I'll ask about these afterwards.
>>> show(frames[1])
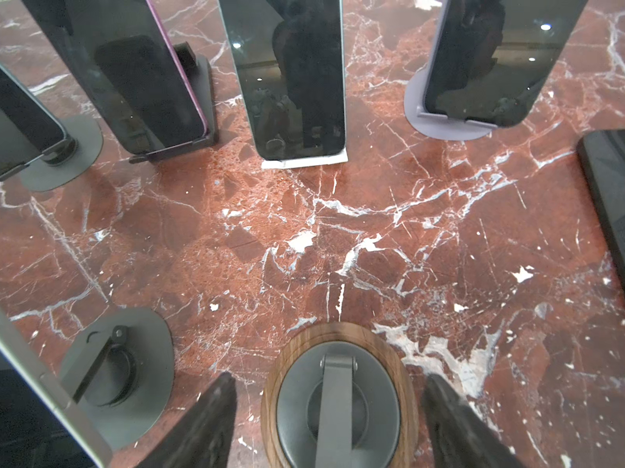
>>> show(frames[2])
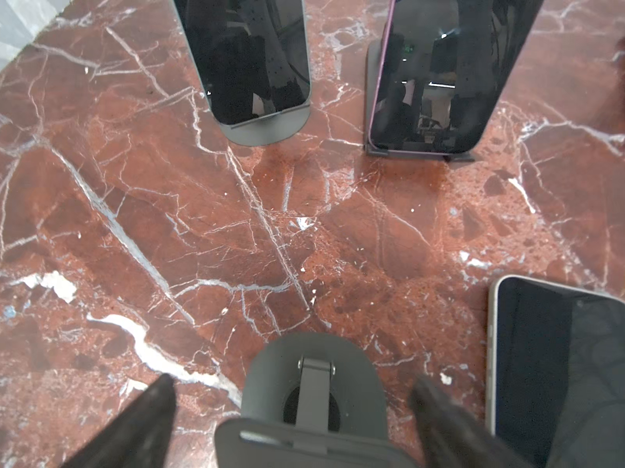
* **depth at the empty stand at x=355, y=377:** 147 millimetres.
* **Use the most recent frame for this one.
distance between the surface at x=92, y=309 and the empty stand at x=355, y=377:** 180 millimetres.
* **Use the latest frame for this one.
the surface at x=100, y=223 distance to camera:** 195 millimetres.
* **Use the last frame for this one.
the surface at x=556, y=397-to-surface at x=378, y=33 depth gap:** 112 millimetres.
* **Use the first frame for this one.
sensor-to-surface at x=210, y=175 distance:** 242 millimetres.
